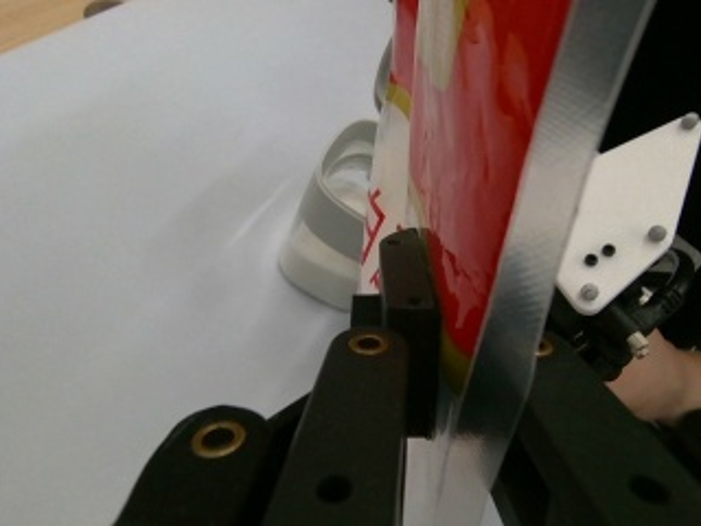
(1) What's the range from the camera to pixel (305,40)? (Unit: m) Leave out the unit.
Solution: 0.459
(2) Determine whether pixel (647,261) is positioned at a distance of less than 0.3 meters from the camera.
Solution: yes
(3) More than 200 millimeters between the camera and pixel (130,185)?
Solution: yes
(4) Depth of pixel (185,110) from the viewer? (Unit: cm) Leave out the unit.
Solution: 37.5
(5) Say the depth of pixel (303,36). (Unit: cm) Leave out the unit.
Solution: 46.1
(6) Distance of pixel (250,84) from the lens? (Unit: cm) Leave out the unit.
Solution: 41.0
